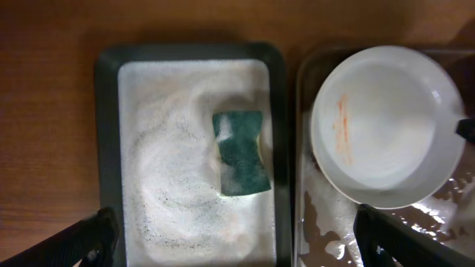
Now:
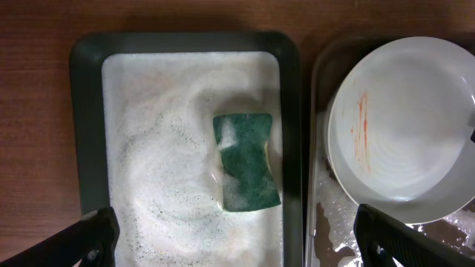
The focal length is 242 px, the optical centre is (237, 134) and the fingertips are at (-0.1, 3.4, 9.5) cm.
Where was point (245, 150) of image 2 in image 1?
[240, 142]
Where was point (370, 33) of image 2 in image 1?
[346, 44]
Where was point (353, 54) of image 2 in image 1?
[332, 61]
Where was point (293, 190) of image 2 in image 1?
[282, 179]
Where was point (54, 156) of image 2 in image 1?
[75, 149]
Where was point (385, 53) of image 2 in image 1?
[358, 60]
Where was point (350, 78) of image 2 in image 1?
[329, 83]
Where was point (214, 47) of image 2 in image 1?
[213, 56]
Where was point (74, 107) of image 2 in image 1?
[96, 105]
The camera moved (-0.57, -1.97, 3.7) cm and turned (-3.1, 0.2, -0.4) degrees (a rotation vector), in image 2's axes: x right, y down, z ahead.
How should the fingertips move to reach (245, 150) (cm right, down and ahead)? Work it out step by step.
Same point in image 1: (240, 142)
Lens distortion: small
Corrected for the turn = (240, 142) rotated by (3.1, -0.2, 0.4) degrees = (239, 129)
Disparity in y = 129 - 150 = -21 px
Pixels from centre = 129 - 134 = -5 px
Depth = (focal length * move down - pixels from centre * move ahead) / disparity = (242 * (-1.97) - (-5) * 3.7) / (-21) = (-476.74 - (-18.5)) / (-21) = -458.24 / (-21) = 21.8 cm
Right of the camera = (x - centre x) * depth / focal length = (245 - 237) * 21.8 / 242 = 0.7 cm
Down from the camera = (y - centre y) * depth / focal length = (150 - 134) * 21.8 / 242 = 1.4 cm
From the fingertips = (right, down, depth) - fingertips = (0.7, 1.4, 21.8) - (-0.1, 3.4, 9.5) = (0.8, -2.0, 12.3) cm
If I closed now, would that point be between the fingertips? no
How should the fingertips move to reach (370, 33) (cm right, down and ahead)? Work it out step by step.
Same point in image 1: (346, 44)
Lens distortion: small
Corrected for the turn = (346, 44) rotated by (3.1, -0.2, 0.4) degrees = (348, 30)
Disparity in x = 348 - 370 = -22 px
Pixels from centre = 348 - 237 = 111 px
Depth = (focal length * move right - pixels from centre * move ahead) / disparity = (242 * (-0.57) - 111 * 3.7) / (-22) = (-137.94 - 410.7) / (-22) = -548.64 / (-22) = 24.9 cm
Right of the camera ~ 13.8 cm
Down from the camera ~ -10.5 cm
From the fingertips = (right, down, depth) - fingertips = (13.8, -10.5, 24.9) - (-0.1, 3.4, 9.5) = (13.9, -13.9, 15.4) cm
If I closed now, would that point be between the fingertips? no
